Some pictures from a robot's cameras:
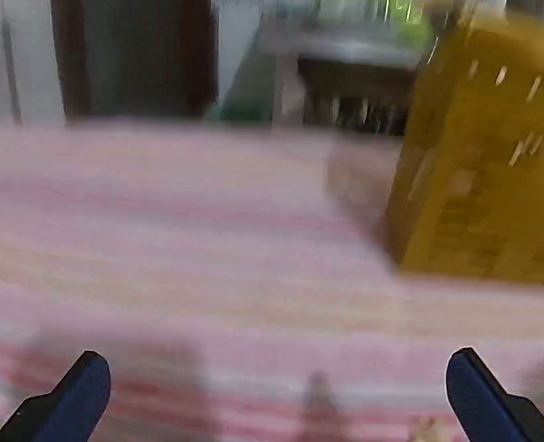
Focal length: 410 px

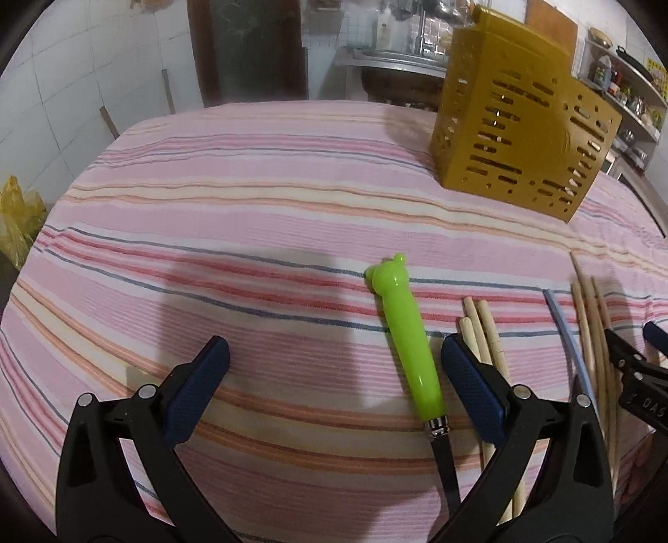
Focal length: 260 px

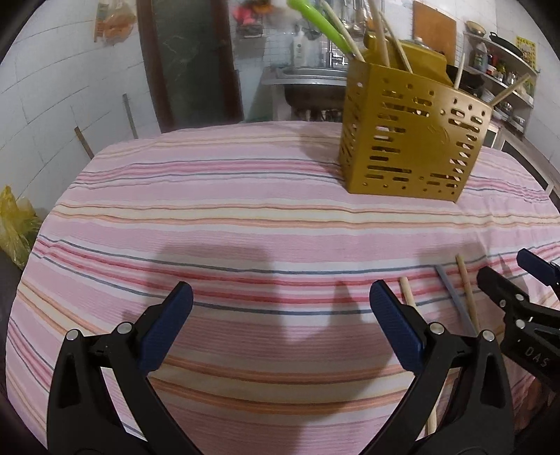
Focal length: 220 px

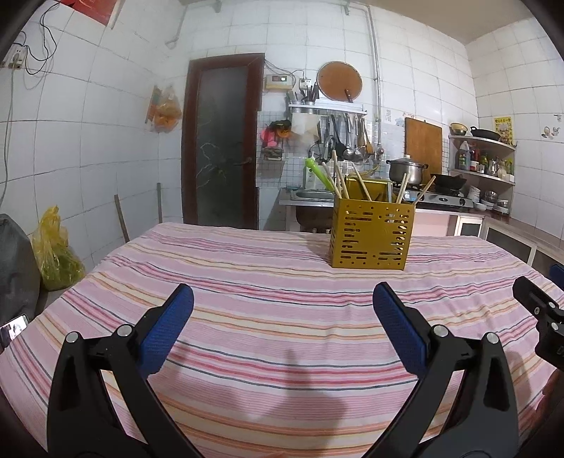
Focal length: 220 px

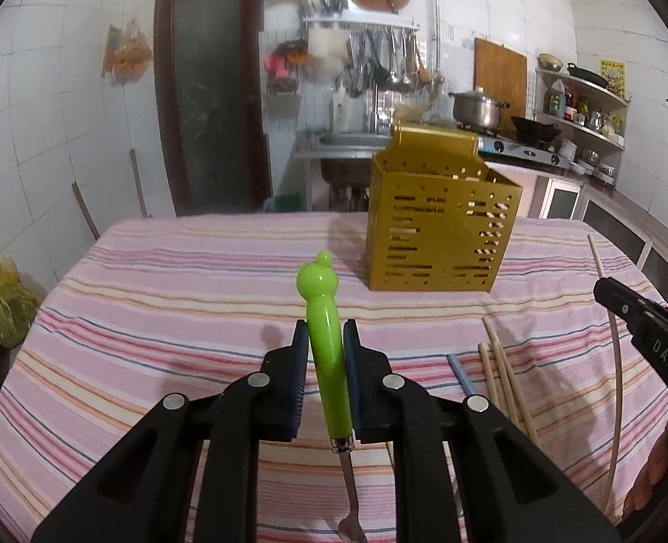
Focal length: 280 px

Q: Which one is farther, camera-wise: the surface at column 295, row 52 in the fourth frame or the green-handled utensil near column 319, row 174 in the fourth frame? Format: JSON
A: {"value": "surface at column 295, row 52 in the fourth frame"}
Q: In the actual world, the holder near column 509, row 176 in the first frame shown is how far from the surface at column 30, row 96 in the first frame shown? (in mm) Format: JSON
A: {"value_mm": 1798}
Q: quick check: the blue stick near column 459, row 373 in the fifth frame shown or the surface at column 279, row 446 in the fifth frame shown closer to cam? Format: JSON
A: {"value": "surface at column 279, row 446 in the fifth frame shown"}
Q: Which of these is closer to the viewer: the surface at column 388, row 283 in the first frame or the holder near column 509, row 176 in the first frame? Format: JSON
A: {"value": "holder near column 509, row 176 in the first frame"}
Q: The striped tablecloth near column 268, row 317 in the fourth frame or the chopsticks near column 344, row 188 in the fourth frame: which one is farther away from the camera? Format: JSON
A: {"value": "chopsticks"}
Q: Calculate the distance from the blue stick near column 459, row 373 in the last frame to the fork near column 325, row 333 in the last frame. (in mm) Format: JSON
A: {"value_mm": 152}
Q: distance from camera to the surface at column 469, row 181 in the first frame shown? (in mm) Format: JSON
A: {"value_mm": 206}
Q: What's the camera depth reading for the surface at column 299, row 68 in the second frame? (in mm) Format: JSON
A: {"value_mm": 1084}
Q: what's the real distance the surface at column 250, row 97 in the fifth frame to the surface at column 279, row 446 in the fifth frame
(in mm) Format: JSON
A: {"value_mm": 1533}
